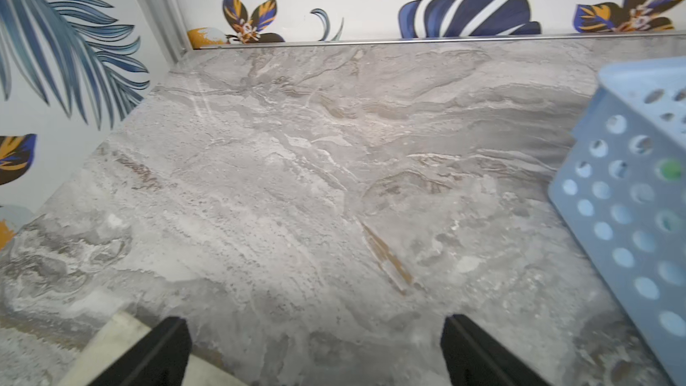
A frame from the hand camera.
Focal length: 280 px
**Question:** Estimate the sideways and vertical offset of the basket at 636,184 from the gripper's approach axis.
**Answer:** right 15.4 centimetres, up 2.4 centimetres

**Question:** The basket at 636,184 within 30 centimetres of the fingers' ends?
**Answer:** yep

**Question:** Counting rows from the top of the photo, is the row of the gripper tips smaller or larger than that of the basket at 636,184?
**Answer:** larger

